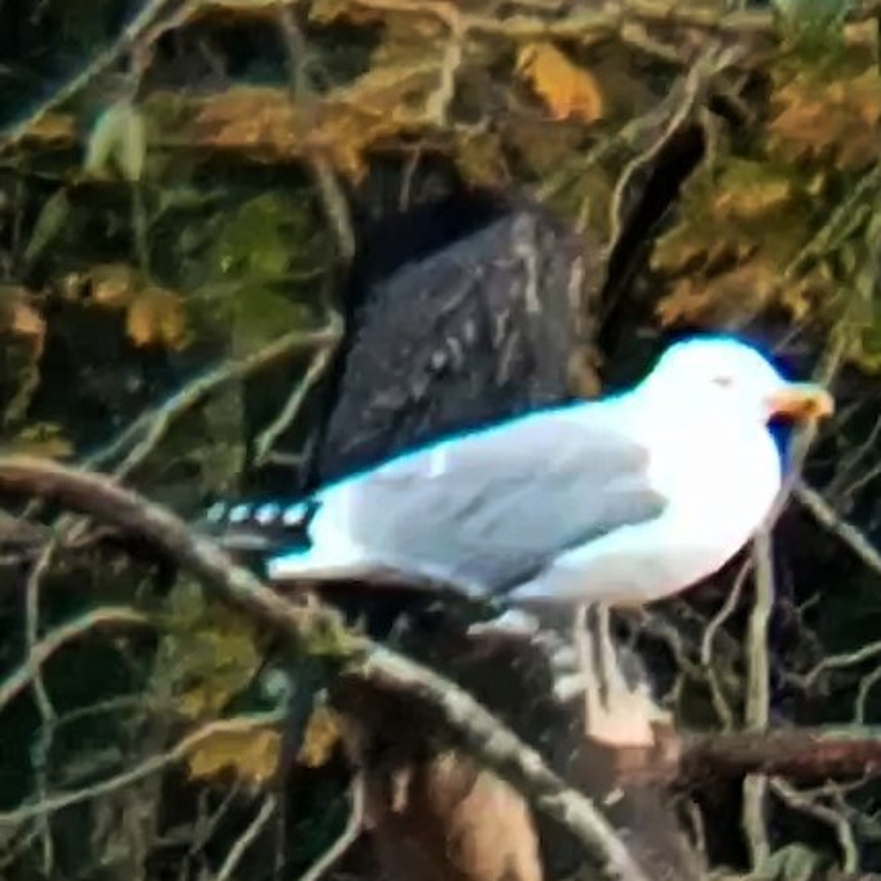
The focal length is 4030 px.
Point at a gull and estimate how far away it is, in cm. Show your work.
Pixel: (565, 502)
Edges: (270, 576), (826, 413)
Size in the image = √((826 - 270)² + (576 - 413)²) = 579 px
Actual size ≈ 47.0 cm
Distance = focal length · actual size / size in the image = 4030 · 47.0 / 579 = 327.1 cm
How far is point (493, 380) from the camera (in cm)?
342.2
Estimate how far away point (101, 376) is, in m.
4.024
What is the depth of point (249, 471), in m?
3.826
